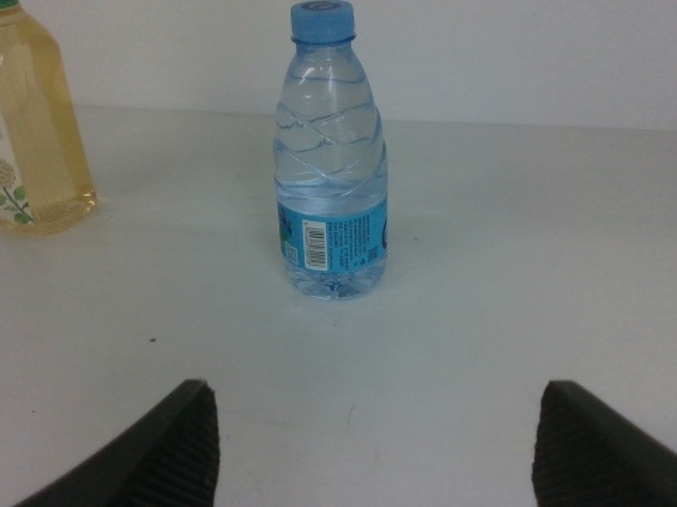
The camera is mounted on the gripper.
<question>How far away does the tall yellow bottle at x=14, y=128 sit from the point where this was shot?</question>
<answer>417 mm</answer>
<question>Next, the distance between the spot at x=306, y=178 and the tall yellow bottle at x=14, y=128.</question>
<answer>209 mm</answer>
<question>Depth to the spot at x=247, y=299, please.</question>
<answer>401 mm</answer>
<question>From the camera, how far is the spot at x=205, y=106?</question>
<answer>665 mm</answer>
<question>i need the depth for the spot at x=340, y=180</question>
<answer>342 mm</answer>
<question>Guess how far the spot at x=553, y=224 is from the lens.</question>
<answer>468 mm</answer>
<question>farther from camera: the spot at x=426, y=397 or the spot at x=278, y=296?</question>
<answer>the spot at x=278, y=296</answer>
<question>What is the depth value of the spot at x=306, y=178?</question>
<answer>343 mm</answer>
